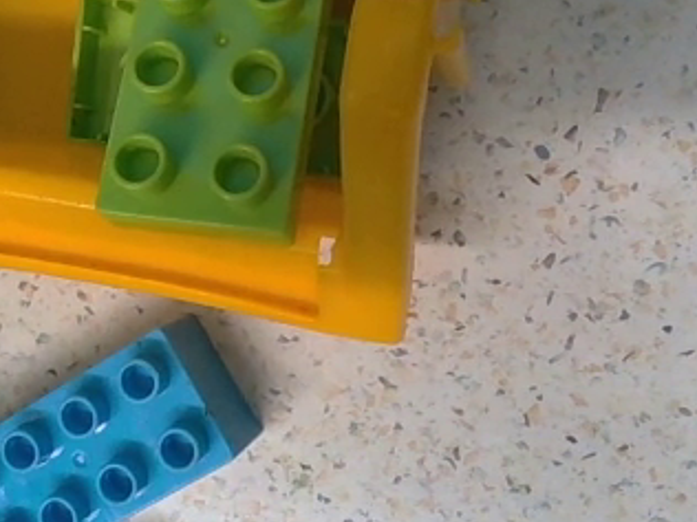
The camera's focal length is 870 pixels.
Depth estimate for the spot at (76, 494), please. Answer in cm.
about 18.5 cm
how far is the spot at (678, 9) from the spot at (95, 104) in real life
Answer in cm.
about 12.0 cm
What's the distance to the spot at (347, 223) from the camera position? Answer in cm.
about 12.6 cm
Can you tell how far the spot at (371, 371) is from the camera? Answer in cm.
about 18.9 cm
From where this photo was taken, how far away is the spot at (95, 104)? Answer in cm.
about 18.2 cm
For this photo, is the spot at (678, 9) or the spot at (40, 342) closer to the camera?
the spot at (678, 9)
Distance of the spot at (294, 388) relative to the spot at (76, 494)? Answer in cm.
about 5.2 cm
